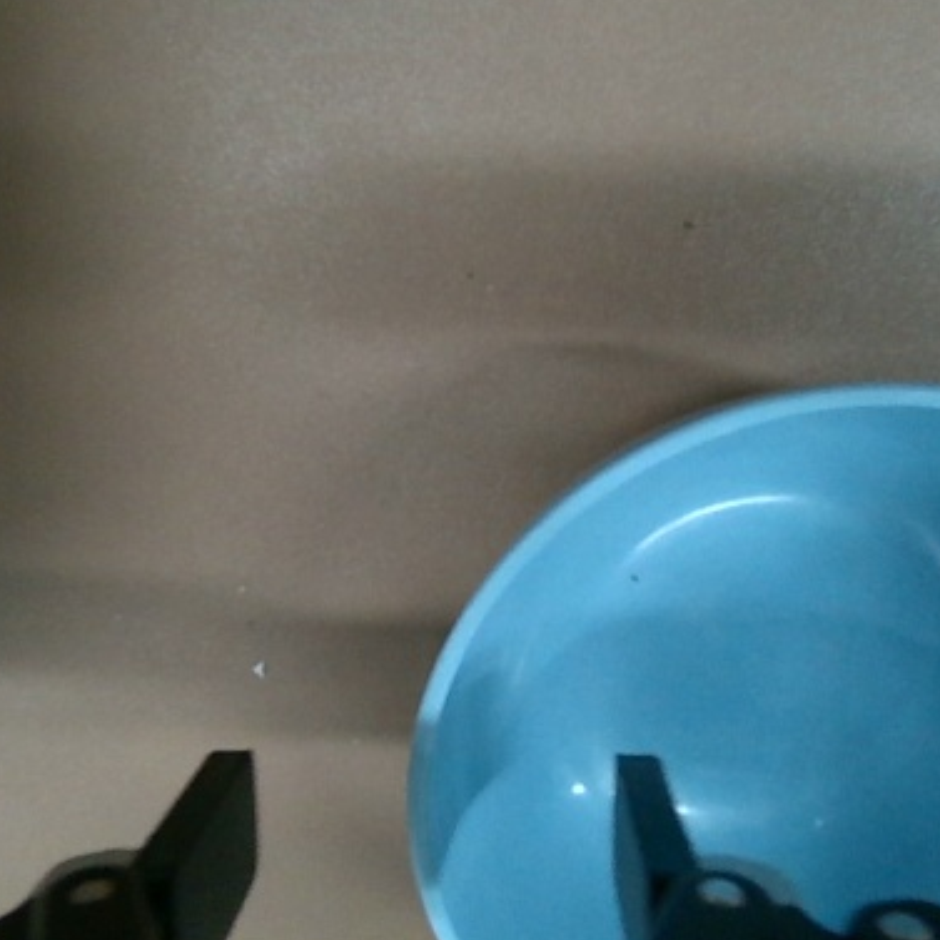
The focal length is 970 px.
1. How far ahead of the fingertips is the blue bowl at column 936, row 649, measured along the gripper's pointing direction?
2.9 cm
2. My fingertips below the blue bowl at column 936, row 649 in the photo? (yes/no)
Yes
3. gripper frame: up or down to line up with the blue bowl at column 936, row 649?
Up
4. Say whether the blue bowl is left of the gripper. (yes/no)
No
